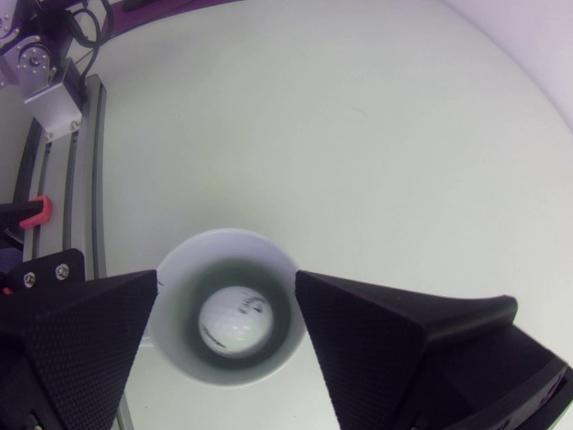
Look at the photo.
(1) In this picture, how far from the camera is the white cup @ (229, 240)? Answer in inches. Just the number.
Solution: 6.1
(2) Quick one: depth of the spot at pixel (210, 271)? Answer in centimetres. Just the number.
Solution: 16.9
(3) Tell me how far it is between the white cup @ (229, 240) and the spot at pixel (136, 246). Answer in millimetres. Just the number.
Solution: 144
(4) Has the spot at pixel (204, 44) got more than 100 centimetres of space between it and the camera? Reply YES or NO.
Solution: NO
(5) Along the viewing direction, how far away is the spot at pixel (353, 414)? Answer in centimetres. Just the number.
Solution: 7.6
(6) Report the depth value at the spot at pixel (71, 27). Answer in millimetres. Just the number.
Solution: 195
